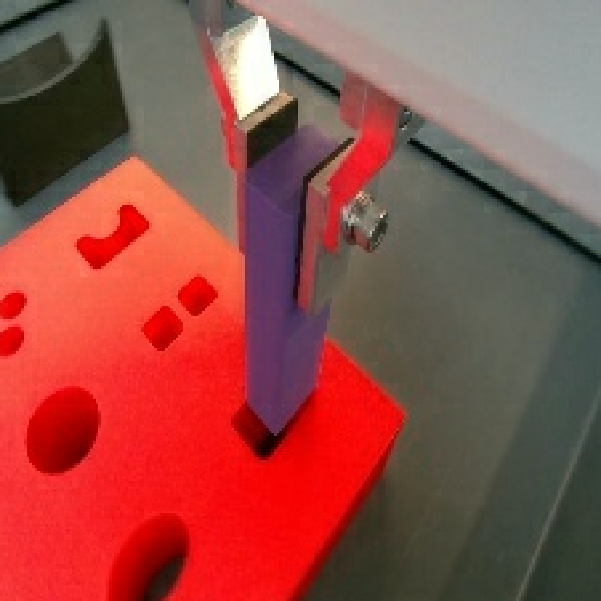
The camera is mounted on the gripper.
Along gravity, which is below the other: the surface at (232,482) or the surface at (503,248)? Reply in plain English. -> The surface at (503,248) is lower.
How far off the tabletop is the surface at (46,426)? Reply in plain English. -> It's 4.0 centimeters up.
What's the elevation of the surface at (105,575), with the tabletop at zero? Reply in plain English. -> It's 5.0 centimeters up.
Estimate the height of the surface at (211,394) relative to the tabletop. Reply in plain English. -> It's 4.9 centimeters up.
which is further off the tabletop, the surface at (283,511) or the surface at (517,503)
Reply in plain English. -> The surface at (283,511) is higher.
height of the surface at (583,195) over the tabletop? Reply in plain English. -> It's 19.1 centimeters up.
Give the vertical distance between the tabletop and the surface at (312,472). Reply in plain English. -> It's 4.9 centimeters up.
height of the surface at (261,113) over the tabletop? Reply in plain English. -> Its height is 15.8 centimeters.
